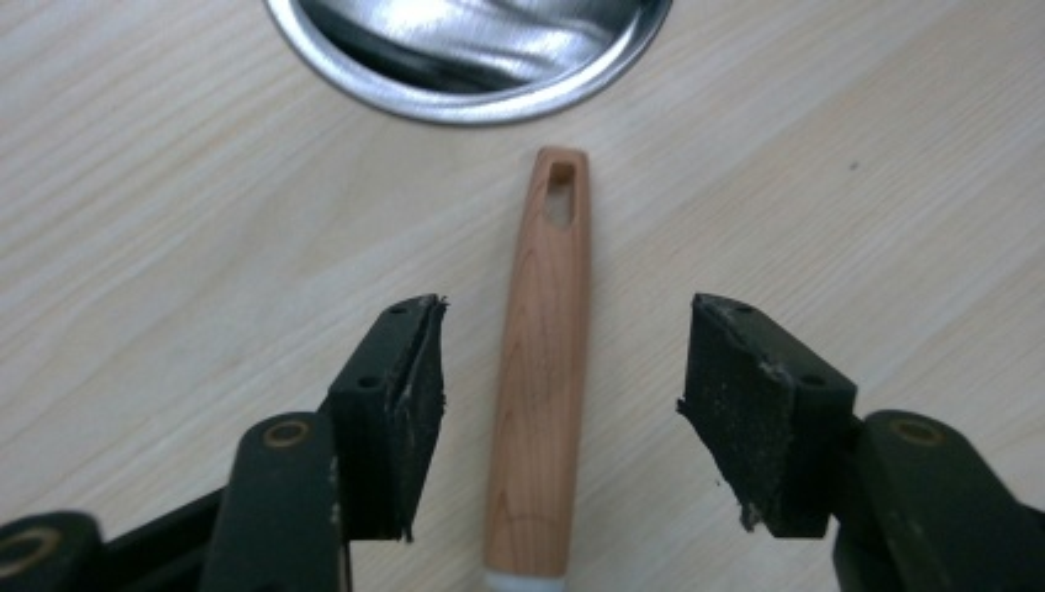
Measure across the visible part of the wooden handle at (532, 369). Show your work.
Actual size ≈ 2.4 cm
Opposite edges: (501, 366), (585, 374)
Size in the image = √((585 - 501)² + (374 - 366)²) = 84 px
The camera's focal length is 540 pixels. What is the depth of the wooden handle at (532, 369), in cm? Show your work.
Depth = focal length × actual size / size in the image = 540 × 2.4 / 84 = 15.4 cm
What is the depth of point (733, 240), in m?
0.173
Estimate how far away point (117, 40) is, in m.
0.172
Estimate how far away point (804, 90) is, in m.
0.185
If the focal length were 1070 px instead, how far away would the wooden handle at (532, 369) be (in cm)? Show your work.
Depth = focal length × actual size / size in the image = 1070 × 2.4 / 84 = 30.6 cm
